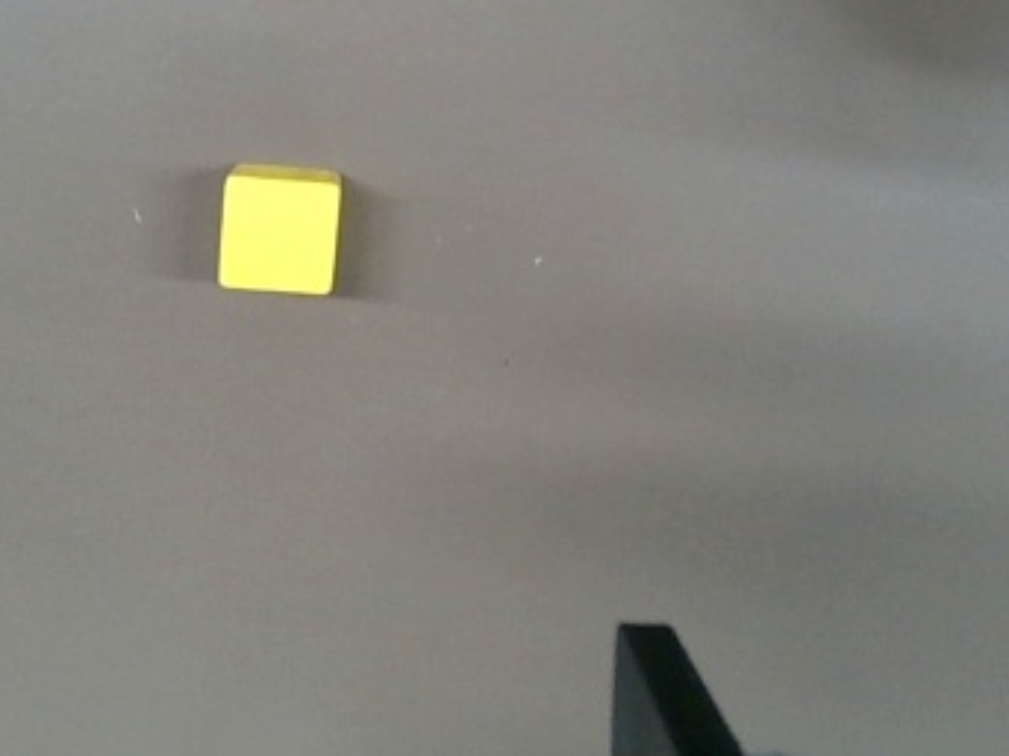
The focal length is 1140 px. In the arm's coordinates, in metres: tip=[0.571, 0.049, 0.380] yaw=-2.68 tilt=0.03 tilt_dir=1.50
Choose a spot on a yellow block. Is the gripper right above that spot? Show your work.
Yellow block: pixel (277, 210)
Where the gripper would land: (349, 245)
Error right in the image ≈ -0.030 m
Error up in the image ≈ 0.024 m
Image right, in the arm's axes = (cos(yaw), sin(yaw)) = (cos(-2.68), sin(-2.68)) = (-0.895, -0.445)
Image up, in the arm's axes = (-sin(yaw), cos(yaw)) = (0.445, -0.895)
Move = error right * image right + error up * image up = -0.030 * (-0.895, -0.445) + 0.024 * (0.445, -0.895) = (0.038, -0.008) m
Target = tip + move = (0.571, 0.049) + (0.038, -0.008) = (0.609, 0.041) m
Length of the move = sqrt(0.038^2 + (-0.008)^2) = 0.039 m
Lined up (within 0.02 m)? 0.039 >= 0.02, so no
